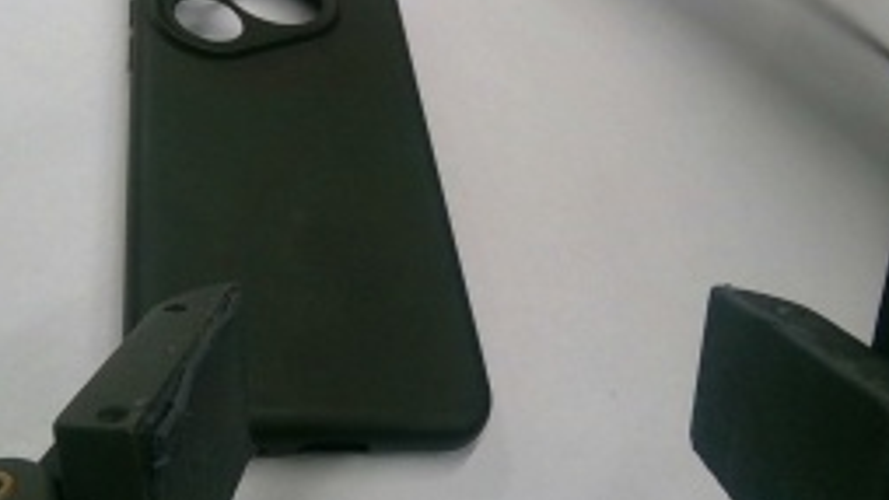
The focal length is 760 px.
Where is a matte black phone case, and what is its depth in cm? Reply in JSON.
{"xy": [285, 187], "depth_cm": 17.8}
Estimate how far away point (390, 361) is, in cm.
16.4
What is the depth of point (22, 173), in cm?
16.7
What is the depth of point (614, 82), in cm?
27.4
